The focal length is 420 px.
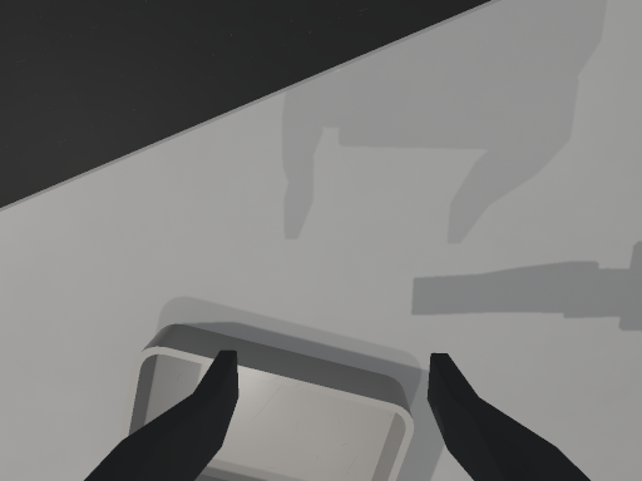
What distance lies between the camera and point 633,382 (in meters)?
0.24

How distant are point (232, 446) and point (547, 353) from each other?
193 millimetres

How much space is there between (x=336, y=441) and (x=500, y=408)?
99mm

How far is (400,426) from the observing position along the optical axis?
0.23 m

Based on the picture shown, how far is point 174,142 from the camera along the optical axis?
215mm

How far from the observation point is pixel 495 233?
0.731 feet

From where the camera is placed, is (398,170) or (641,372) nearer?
(398,170)

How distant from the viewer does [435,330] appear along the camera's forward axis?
0.24 m

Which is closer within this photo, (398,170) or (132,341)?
(398,170)

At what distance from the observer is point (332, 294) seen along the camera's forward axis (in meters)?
0.23

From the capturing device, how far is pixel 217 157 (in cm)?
21.7

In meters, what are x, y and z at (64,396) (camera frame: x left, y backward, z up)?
(0.154, -0.252, -0.094)

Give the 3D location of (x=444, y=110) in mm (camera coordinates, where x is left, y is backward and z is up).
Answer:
(-62, -209, 65)

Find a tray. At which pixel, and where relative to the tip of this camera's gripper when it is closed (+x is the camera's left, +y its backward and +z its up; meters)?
(276, 412), offset (0.031, -0.084, -0.049)

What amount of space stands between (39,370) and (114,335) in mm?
53

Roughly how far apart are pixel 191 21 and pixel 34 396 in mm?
892

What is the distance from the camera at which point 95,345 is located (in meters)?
0.24

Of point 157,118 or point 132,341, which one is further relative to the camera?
point 157,118
